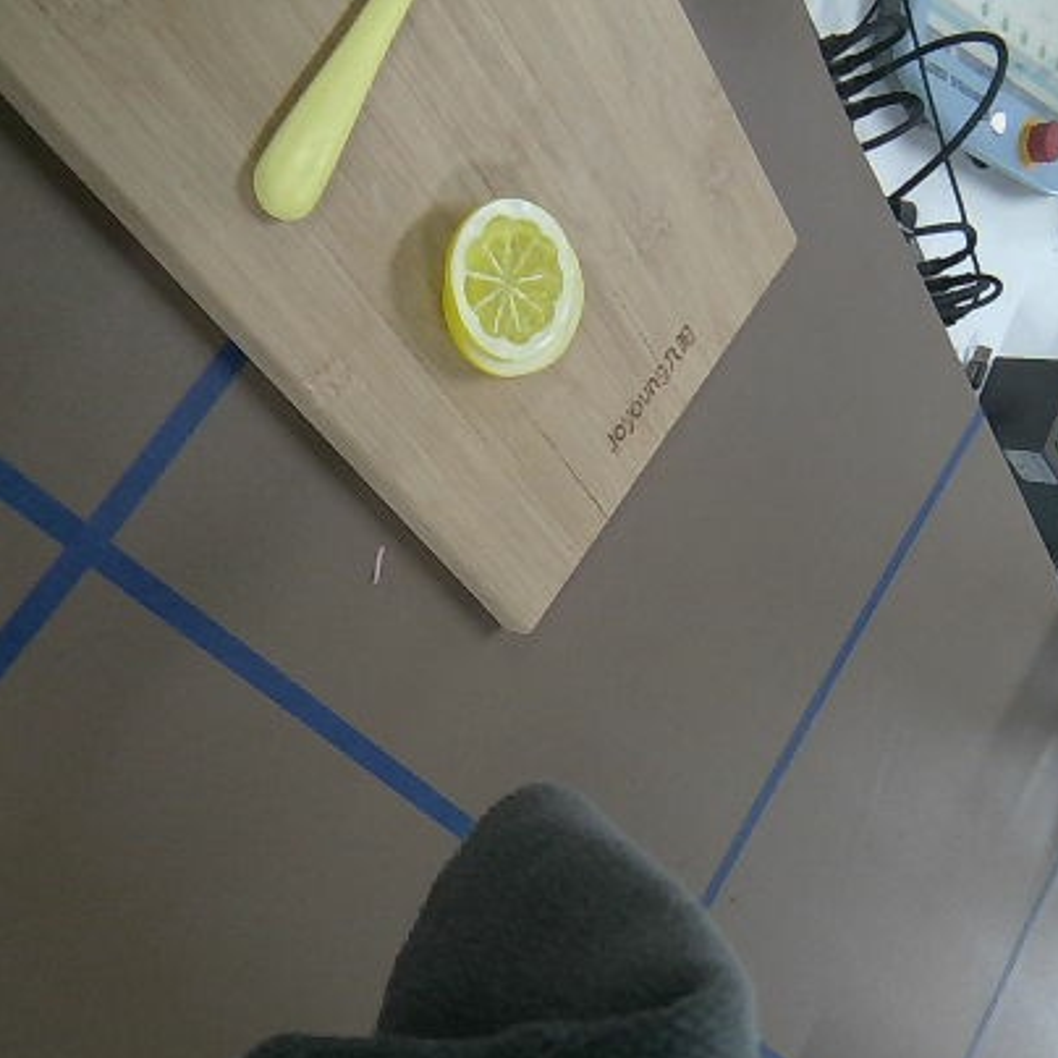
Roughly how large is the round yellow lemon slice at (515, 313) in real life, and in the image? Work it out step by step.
Actual size: about 6.3 cm
Endpoints: (496, 200), (526, 375)
Apparent size = sqrt((526 - 496)^2 + (375 - 200)^2) = 178 px
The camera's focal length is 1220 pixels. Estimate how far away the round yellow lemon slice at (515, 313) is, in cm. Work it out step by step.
Depth = focal length * actual size / apparent size = 1220 * 6.3 / 178 = 43.2 cm
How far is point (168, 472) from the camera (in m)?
0.401
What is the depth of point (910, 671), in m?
0.758
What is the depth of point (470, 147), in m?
0.442
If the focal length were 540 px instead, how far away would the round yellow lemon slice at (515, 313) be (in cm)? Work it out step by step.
Depth = focal length * actual size / apparent size = 540 * 6.3 / 178 = 19.1 cm
